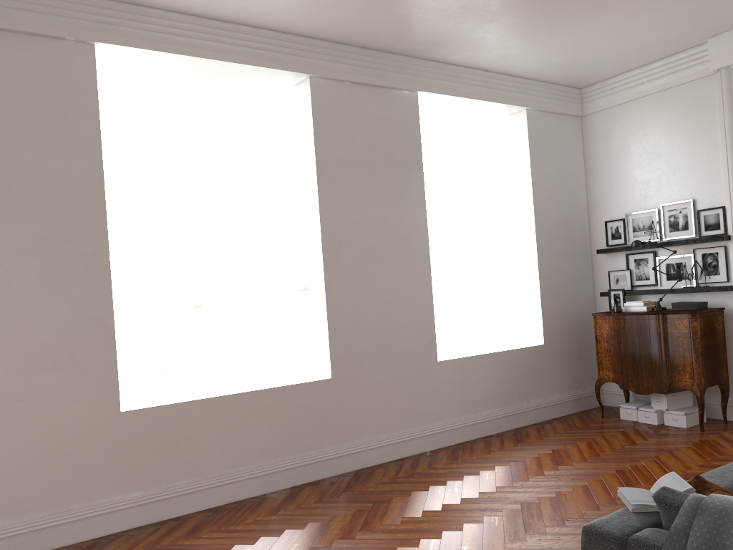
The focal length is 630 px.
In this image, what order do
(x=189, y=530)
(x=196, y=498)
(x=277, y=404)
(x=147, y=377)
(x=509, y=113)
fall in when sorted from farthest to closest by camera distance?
1. (x=147, y=377)
2. (x=509, y=113)
3. (x=277, y=404)
4. (x=196, y=498)
5. (x=189, y=530)

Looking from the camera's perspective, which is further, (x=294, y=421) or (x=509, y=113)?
(x=509, y=113)

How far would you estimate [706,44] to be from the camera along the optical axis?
262 inches

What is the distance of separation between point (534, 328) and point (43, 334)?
5262mm

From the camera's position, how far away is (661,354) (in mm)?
6583

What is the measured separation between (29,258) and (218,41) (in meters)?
2.32

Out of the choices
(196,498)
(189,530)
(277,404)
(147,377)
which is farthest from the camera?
(147,377)

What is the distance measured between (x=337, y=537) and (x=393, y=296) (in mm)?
2577

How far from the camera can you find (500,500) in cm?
478

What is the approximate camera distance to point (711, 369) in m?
6.44

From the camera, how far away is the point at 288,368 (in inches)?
736

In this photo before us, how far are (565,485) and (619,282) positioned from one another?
136 inches

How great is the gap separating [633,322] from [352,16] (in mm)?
4255

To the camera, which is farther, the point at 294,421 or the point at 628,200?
the point at 628,200

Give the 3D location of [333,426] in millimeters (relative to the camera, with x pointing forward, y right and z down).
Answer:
(5788, -304, 1254)

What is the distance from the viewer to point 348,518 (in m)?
4.62

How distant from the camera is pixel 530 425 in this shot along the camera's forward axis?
7.21 m

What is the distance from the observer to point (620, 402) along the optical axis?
778 cm

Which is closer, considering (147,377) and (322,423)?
(322,423)

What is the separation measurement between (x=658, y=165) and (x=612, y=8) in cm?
222

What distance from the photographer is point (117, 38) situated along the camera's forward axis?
4.84 metres

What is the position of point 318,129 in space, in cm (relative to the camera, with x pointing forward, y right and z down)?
(585, -44, -147)

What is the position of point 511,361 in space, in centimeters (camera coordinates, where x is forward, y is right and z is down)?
(712, 163, 81)
